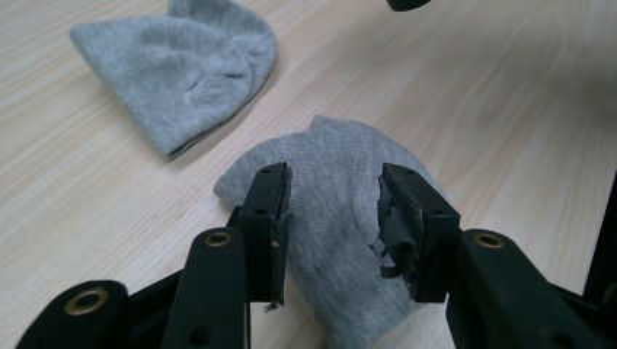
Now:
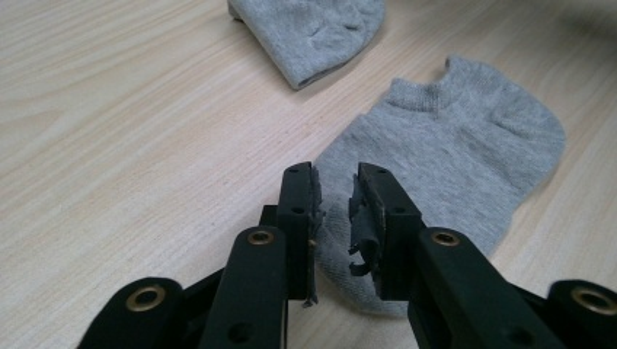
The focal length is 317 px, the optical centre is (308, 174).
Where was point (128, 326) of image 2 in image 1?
on the gripper
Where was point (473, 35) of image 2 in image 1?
[380, 65]
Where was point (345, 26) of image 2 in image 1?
[227, 76]
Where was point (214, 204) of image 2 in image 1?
hidden
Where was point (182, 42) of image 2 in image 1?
[42, 111]
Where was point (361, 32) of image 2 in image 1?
[247, 80]
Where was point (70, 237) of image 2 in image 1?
out of view
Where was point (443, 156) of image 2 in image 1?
hidden
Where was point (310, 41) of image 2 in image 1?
[187, 97]
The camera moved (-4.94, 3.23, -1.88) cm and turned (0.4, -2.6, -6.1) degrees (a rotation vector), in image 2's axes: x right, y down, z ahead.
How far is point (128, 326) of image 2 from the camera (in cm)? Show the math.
In image 1: it moves with the camera, so can't triangulate
Estimated depth ≈ 5.0 cm
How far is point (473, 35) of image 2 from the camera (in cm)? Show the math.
In image 1: (380, 65)
Lens distortion: small
Without the rotation = (380, 65) rotated by (-0.4, 2.6, 6.1) degrees = (406, 75)
Shift in x = 406 − 473 = -67 px
Pixels from centre = 406 − 308 = 98 px
Depth = (focal length × move right − pixels from centre × move ahead) / shift = (317 × (-4.94) − 98 × (-1.88)) / (-67) = (-1565.98 − (-184.24)) / (-67) = -1381.74 / (-67) = 20.6 cm
